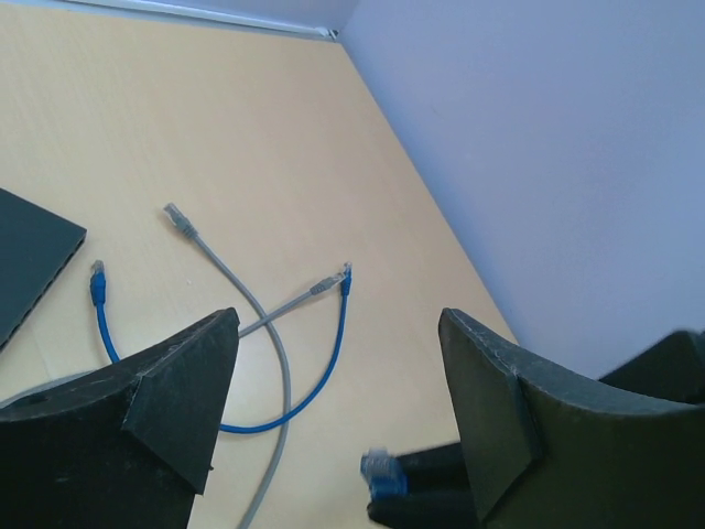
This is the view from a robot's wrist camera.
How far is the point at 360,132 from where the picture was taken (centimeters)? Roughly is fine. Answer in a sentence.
The camera is separated from the point at 360,132 by 72 cm.

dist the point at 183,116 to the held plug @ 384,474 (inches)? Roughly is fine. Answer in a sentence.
From the point at 183,116 to the held plug @ 384,474 it is 20 in.

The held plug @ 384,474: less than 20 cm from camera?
yes

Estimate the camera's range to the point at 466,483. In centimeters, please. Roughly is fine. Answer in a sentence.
Along the camera's viewing axis, the point at 466,483 is 15 cm out.

